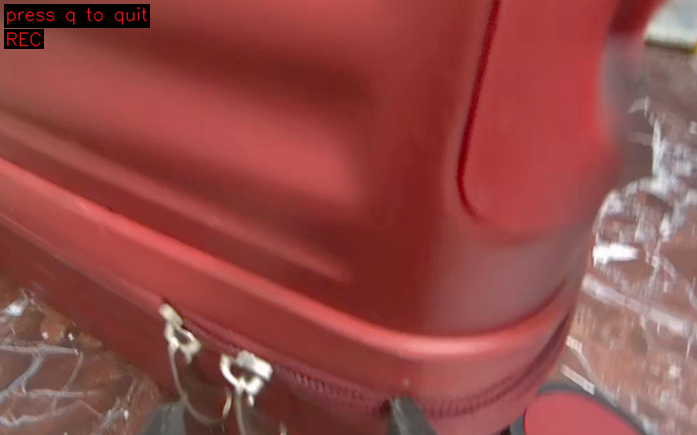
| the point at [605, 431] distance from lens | 181 millimetres |
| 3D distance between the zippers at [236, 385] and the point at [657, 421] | 216 millimetres |
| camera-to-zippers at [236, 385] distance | 124 millimetres |
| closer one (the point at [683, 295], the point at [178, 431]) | the point at [178, 431] |
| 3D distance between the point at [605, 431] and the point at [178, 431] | 160 millimetres |
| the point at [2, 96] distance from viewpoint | 102 millimetres |
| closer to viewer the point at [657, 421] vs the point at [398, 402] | the point at [398, 402] |
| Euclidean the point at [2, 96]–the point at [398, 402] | 121 millimetres |
